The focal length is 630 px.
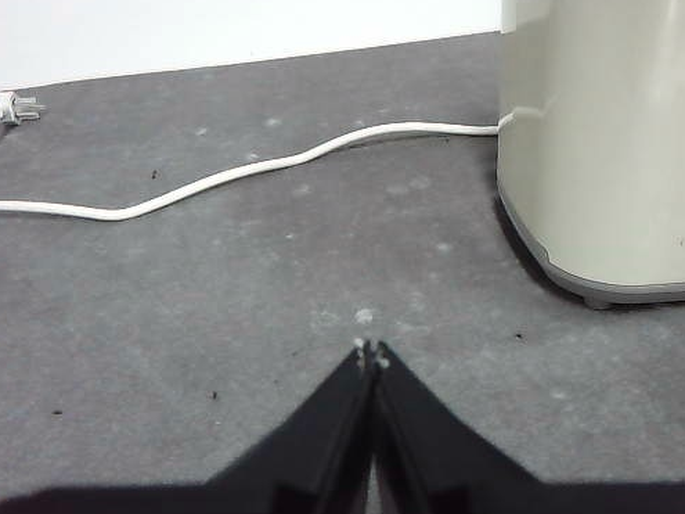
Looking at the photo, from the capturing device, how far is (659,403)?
25.8 centimetres

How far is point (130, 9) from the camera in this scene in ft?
2.259

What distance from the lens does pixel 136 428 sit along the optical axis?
0.929ft

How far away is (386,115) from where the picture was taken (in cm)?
54.8

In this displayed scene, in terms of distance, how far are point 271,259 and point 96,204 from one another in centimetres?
16.5

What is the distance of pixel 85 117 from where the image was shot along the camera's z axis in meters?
0.623

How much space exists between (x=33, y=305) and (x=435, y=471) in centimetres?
34.2

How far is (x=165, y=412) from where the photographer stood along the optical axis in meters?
0.289

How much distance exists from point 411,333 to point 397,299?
2.8cm

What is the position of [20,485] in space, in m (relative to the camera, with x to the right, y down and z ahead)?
(-0.130, 0.092, 0.265)

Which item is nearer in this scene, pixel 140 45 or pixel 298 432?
pixel 298 432

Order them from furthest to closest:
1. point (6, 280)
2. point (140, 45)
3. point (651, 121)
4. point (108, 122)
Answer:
point (140, 45) → point (108, 122) → point (6, 280) → point (651, 121)

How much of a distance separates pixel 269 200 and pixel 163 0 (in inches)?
14.61

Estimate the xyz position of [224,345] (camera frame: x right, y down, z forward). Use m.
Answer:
(-0.059, 0.045, 0.321)

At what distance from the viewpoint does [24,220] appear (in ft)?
1.494

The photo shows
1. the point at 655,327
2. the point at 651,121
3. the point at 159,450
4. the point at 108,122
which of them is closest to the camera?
the point at 651,121

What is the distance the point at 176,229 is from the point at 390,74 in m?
0.313

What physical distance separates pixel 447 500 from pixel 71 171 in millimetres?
518

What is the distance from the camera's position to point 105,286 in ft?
1.237

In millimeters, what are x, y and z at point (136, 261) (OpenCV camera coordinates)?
(-127, 2, 395)

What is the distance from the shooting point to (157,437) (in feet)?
0.910

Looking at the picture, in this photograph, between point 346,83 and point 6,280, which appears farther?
point 346,83

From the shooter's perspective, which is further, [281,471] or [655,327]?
[655,327]
